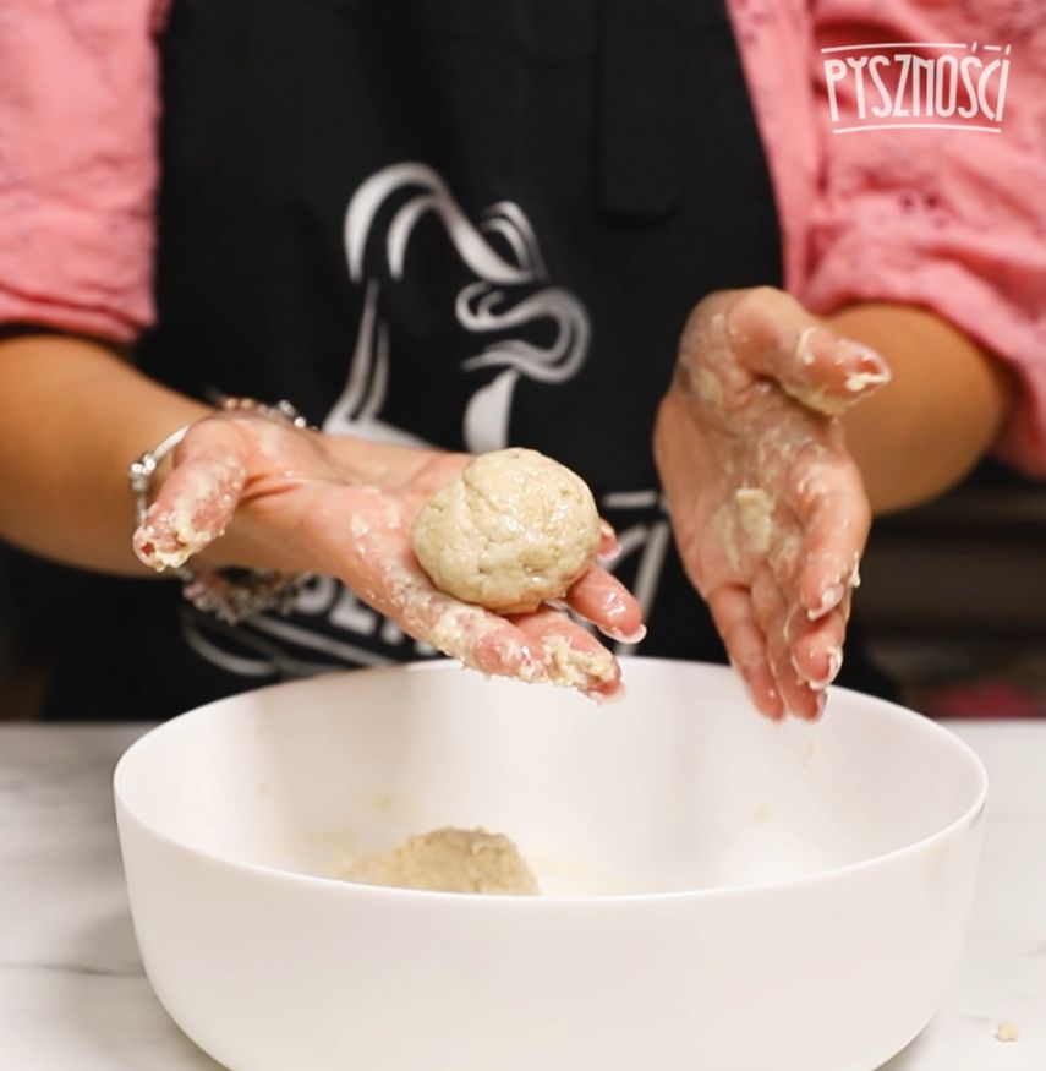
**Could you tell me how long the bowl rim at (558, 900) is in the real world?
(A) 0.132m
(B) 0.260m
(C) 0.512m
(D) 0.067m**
(B)

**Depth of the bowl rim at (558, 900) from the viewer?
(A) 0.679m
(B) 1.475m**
(A)

